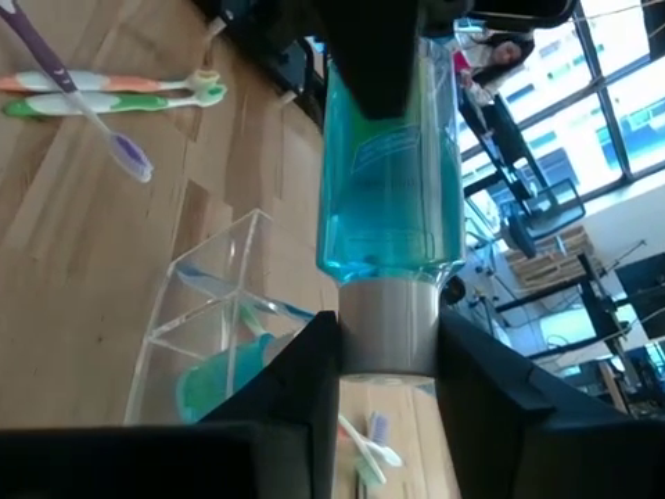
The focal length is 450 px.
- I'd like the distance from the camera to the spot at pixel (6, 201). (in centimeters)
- 22.9 centimeters
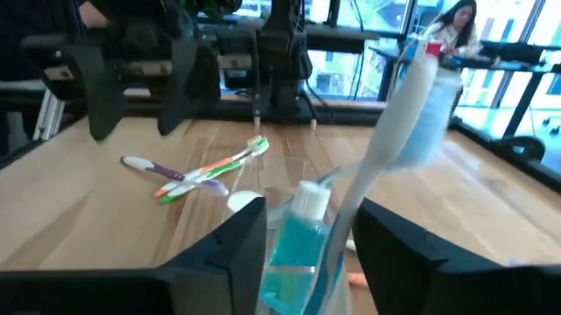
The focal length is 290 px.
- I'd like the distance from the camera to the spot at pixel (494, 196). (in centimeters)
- 38.2 centimeters
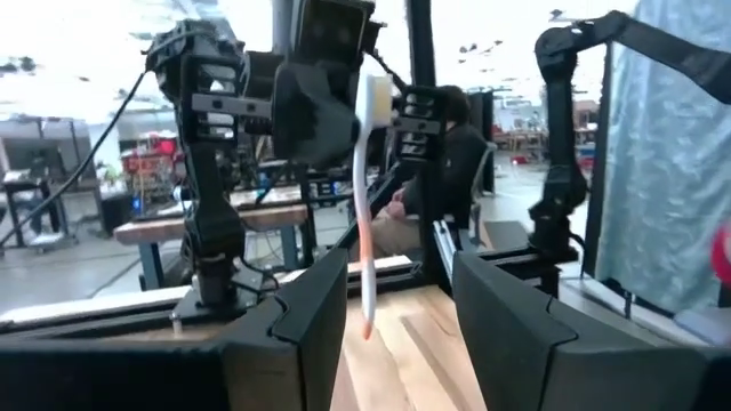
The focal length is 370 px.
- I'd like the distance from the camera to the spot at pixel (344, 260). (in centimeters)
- 9.9 centimeters
